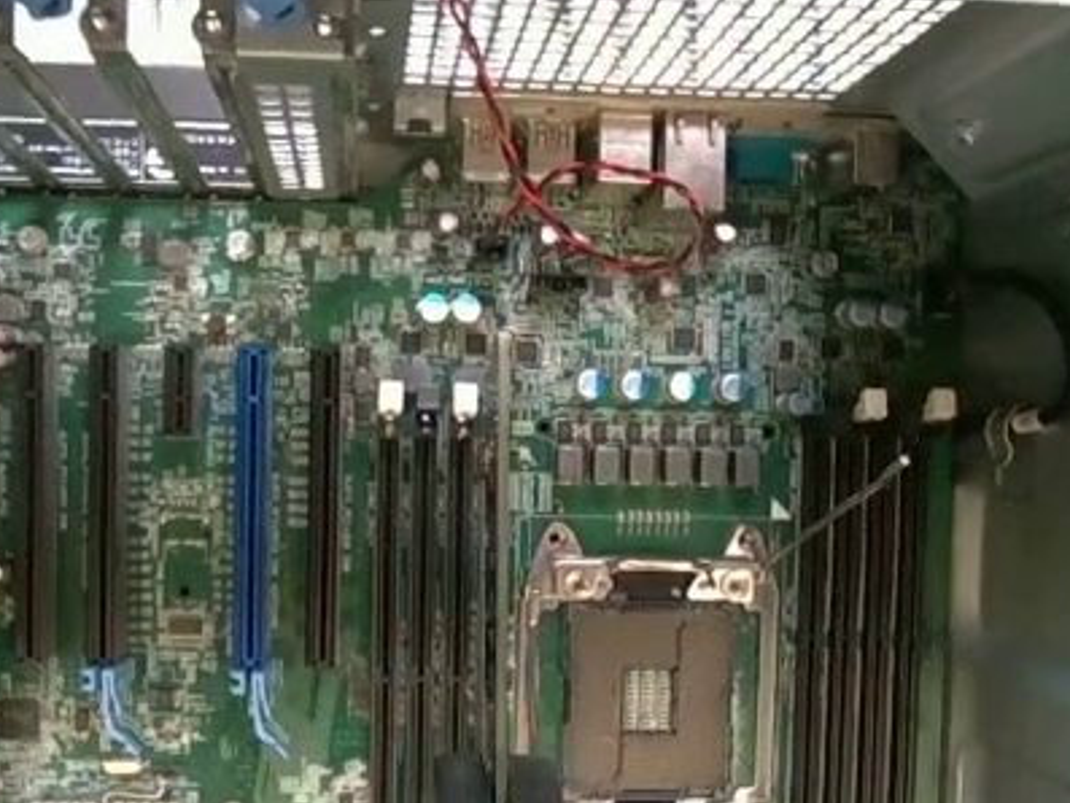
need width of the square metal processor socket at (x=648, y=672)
Just about 48 millimeters.

